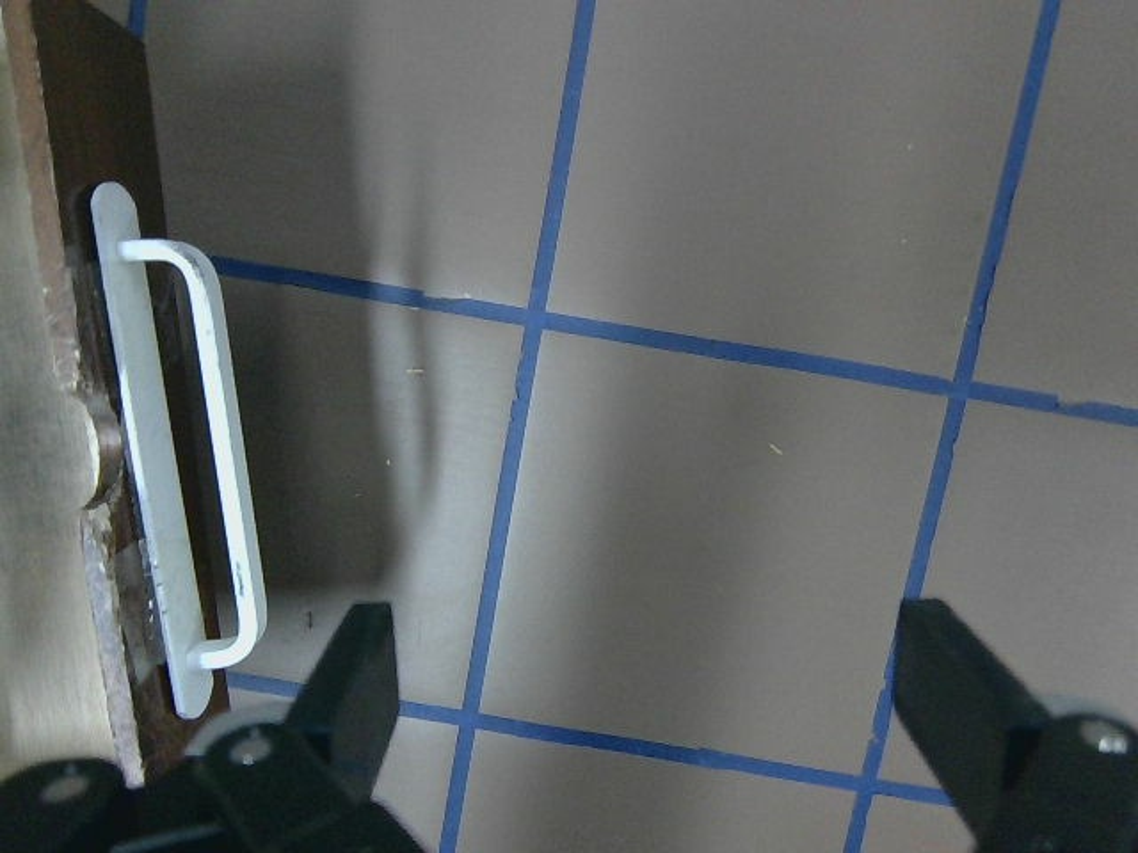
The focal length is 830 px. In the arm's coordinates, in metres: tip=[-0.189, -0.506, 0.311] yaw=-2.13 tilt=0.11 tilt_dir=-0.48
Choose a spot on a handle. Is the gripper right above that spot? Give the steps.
Handle: at (191, 656)
Spot straight below the gripper: (622, 439)
Offset right in the picture ≈ -0.169 m
Offset up in the picture ≈ -0.065 m
Picture right, in the arm's axes = (cos(yaw), sin(yaw)) = (cos(-2.13), sin(-2.13)) = (-0.531, -0.848)
Picture up, in the arm's axes = (-sin(yaw), cos(yaw)) = (0.848, -0.531)
Move = offset right × picture right + offset up × picture up = -0.169 × (-0.531, -0.848) + (-0.065) × (0.848, -0.531) = (0.035, 0.178) m
New position = tip + move = (-0.189, -0.506) + (0.035, 0.178) = (-0.154, -0.328) m
Length of the move = √(0.035² + 0.178²) = 0.181 m
Lined up (within 0.02 m)? 0.181 ≥ 0.02, so no
